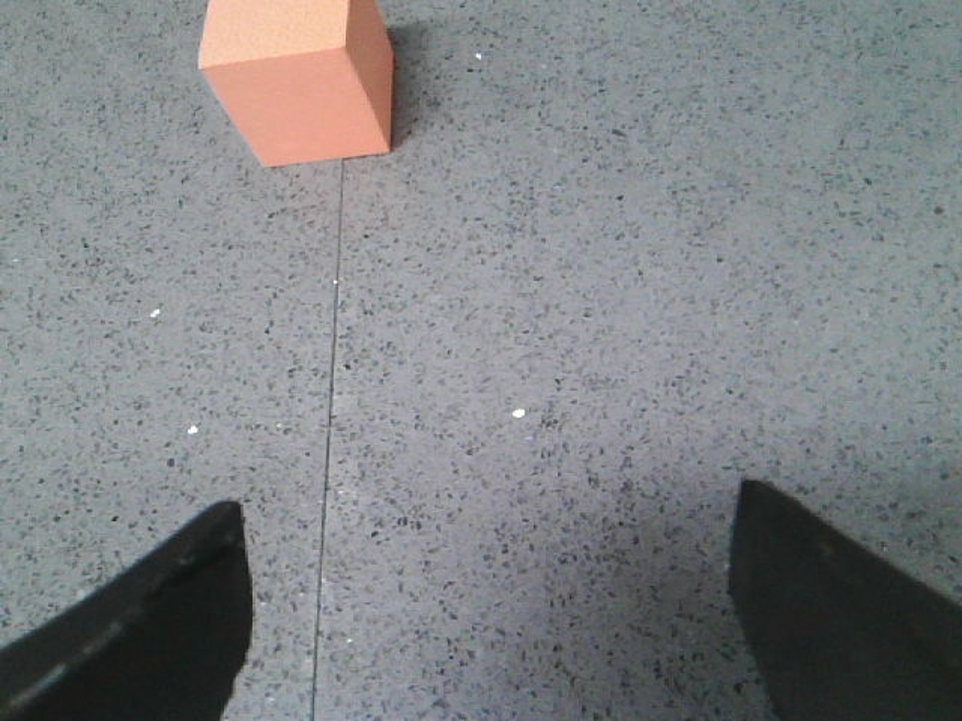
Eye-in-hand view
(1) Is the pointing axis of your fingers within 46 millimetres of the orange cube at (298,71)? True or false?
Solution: false
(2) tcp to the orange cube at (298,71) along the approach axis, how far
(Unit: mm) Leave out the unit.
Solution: 212
